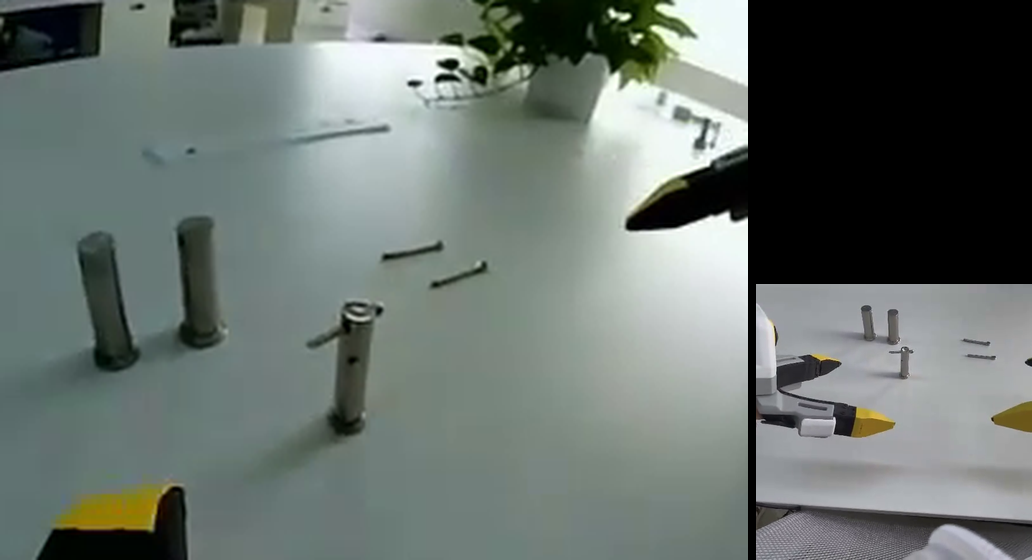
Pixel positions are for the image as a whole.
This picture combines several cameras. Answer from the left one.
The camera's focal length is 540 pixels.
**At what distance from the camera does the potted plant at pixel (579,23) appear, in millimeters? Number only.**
759

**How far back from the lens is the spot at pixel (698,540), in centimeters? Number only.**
18.9

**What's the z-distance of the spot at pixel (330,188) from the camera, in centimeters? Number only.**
46.6

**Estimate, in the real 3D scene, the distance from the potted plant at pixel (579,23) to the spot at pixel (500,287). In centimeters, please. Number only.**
63.2

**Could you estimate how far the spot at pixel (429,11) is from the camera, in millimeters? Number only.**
3115

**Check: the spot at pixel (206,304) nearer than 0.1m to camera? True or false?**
False.

